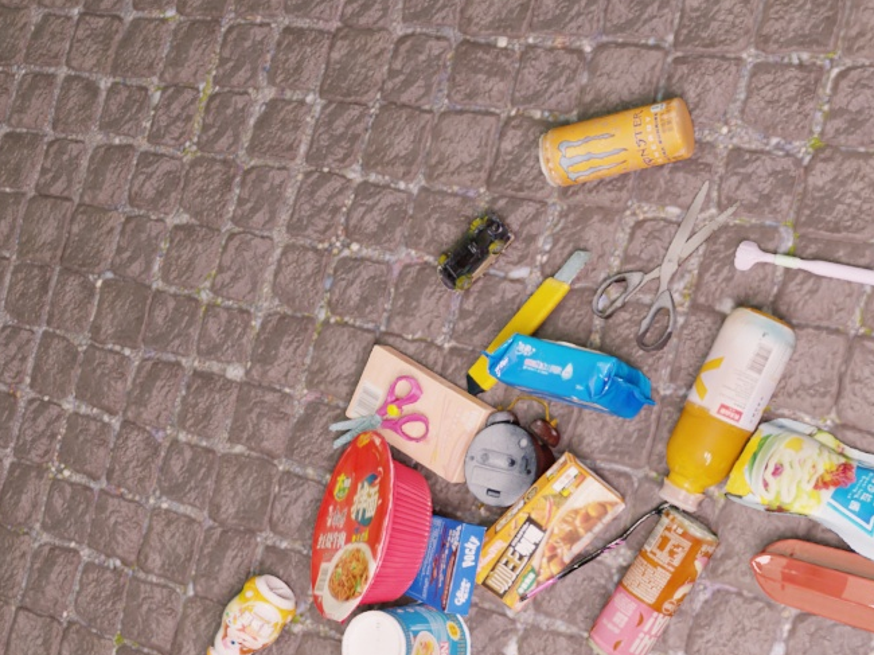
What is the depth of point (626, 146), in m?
1.180
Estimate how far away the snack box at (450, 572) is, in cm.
119.8
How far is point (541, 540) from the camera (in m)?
1.167
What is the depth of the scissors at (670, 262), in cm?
119.4
